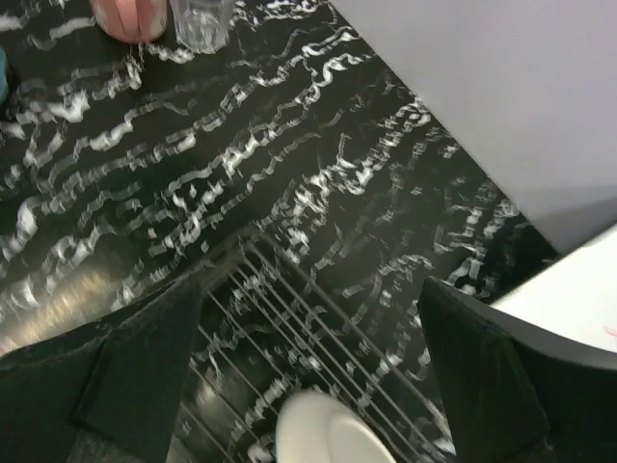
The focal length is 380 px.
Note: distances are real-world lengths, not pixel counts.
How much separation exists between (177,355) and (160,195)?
35.1 centimetres

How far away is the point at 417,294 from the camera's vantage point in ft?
1.673

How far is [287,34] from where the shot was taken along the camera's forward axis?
557 millimetres

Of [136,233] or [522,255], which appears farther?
[522,255]

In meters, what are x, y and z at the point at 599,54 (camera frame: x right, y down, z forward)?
(0.313, -0.198, 0.408)

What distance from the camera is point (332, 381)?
1.453 ft

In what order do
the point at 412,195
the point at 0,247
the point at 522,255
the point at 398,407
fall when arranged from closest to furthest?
the point at 0,247 < the point at 398,407 < the point at 412,195 < the point at 522,255

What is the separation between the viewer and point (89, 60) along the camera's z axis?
452mm

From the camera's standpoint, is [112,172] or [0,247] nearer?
[0,247]

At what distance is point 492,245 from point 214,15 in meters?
0.515

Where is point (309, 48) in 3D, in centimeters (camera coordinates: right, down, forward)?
(-0.4, -28.0, 56.2)

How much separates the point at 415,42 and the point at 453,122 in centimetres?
13.6

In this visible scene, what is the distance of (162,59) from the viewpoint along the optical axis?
0.482m

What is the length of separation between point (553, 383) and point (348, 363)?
0.409 metres

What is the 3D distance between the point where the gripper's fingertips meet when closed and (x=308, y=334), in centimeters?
31.5

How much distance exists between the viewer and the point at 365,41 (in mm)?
601

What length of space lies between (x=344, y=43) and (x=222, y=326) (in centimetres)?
45.9

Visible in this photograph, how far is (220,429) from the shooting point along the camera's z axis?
393mm

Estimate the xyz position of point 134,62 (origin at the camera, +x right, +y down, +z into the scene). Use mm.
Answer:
(-223, -218, 470)

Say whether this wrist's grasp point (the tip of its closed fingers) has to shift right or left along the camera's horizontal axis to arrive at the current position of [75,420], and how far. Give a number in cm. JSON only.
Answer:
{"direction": "left", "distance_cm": 4.3}

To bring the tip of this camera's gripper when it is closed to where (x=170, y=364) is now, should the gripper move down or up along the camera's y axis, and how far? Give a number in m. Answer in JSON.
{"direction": "down", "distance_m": 0.021}

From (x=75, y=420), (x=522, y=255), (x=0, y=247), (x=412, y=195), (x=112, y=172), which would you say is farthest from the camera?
(x=522, y=255)

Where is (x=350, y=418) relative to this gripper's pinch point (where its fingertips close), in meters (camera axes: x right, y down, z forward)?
(0.038, 0.152, 0.204)

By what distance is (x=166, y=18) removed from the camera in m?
0.479

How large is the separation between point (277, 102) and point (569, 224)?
1.558 feet

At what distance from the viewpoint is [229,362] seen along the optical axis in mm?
414
